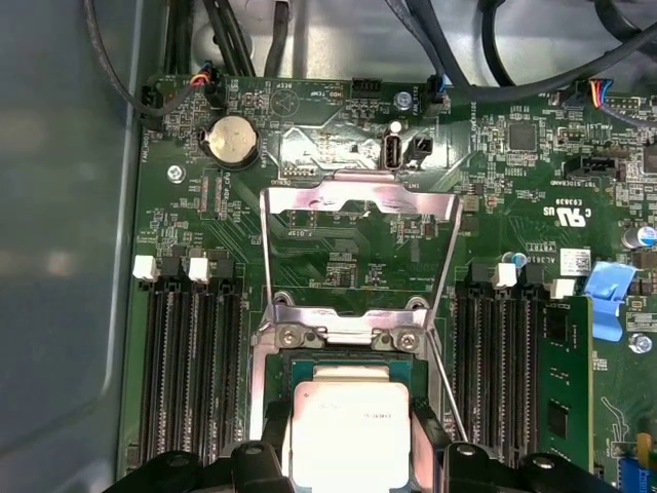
What is the position of the chip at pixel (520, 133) expressed in the camera frame? Axes: x right, y down, z forward. Answer in millimeters.

[83, -50, 173]

